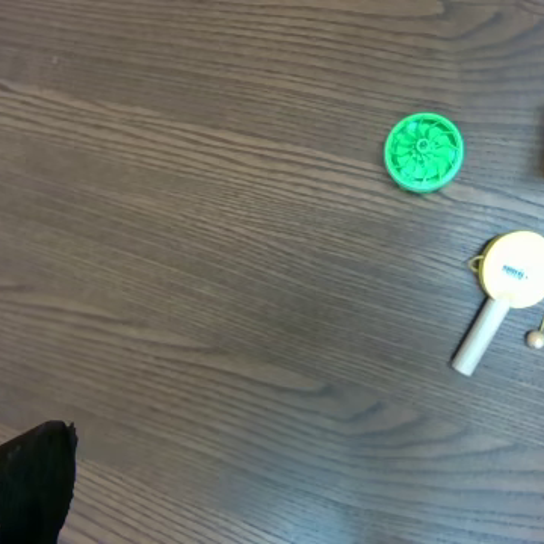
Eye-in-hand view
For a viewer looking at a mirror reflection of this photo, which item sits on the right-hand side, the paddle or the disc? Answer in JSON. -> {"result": "the disc"}
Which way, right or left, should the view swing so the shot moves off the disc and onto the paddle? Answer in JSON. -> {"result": "right"}
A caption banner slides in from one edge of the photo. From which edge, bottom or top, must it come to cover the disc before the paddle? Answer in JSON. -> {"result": "top"}
